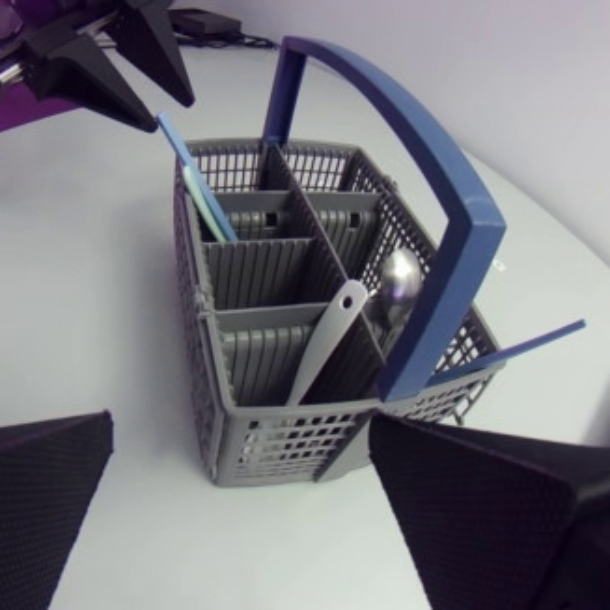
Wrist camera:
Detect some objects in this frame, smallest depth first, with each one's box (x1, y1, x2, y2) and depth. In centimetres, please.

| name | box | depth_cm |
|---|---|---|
| white plastic utensil | [285, 280, 367, 407] | 20.3 |
| metal spoon | [379, 248, 423, 354] | 20.5 |
| gray cutlery basket | [173, 138, 500, 487] | 25.4 |

